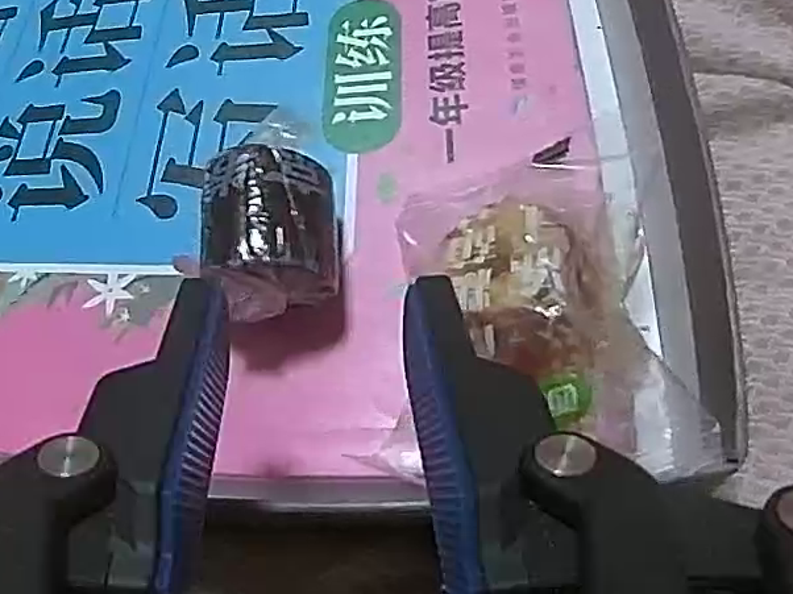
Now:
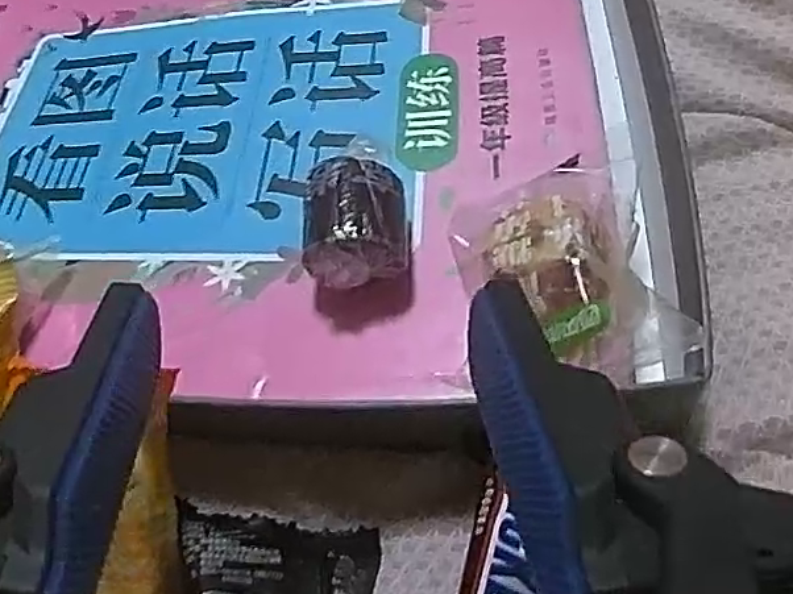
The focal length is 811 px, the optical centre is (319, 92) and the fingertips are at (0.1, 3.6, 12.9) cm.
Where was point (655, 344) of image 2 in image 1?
[671, 414]
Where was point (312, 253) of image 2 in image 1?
[215, 278]
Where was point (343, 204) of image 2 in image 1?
[252, 211]
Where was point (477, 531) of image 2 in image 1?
out of view
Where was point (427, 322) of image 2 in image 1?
[365, 356]
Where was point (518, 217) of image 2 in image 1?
[479, 233]
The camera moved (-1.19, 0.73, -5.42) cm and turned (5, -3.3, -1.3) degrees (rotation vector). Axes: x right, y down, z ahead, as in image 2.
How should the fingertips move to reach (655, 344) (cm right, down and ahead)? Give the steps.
Match in image 1: (671, 414)
Lens distortion: large, but it has little effect on this depth
Corrected for the turn = (671, 414) rotated by (-5, 3.3, 1.3) degrees = (735, 519)
Shift in y = 519 − 344 = 175 px
Pixels from centre = 519 − 92 = 427 px
Depth = (focal length × move down − pixels from centre × move ahead) ÷ shift = (811 × 0.73 − 427 × (-5.42)) ÷ 175 = (592.03 − (-2314.34)) ÷ 175 = 2906.37 ÷ 175 = 16.6 cm
Right of the camera ≈ 7.6 cm
Down from the camera ≈ 5.7 cm
Offset = (right, down, depth) − fingertips = (7.6, 5.7, 16.6) − (0.1, 3.6, 12.9) = (7.5, 2.1, 3.7) cm
Between the fingers? no
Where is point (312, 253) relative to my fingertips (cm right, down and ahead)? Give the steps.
Match in image 1: (215, 278)
Lens distortion: small
Corrected for the turn = (215, 278) rotated by (-5, 3.3, 1.3) degrees = (255, 351)
Shift in y = 351 − 253 = 98 px
Pixels from centre = 351 − 92 = 259 px
Depth = (focal length × move down − pixels from centre × move ahead) ÷ shift = (811 × 0.73 − 259 × (-5.42)) ÷ 98 = (592.03 − (-1403.78)) ÷ 98 = 1995.81 ÷ 98 = 20.4 cm
Right of the camera = (x − centre x) × depth ÷ focal length = (312 − 319) × 20.4 ÷ 811 = -0.2 cm
Down from the camera = (y − centre y) × depth ÷ focal length = (253 − 92) × 20.4 ÷ 811 = 4.0 cm
Offset = (right, down, depth) − fingertips = (-0.2, 4.0, 20.4) − (0.1, 3.6, 12.9) = (-0.3, 0.4, 7.5) cm
Between the fingers? no
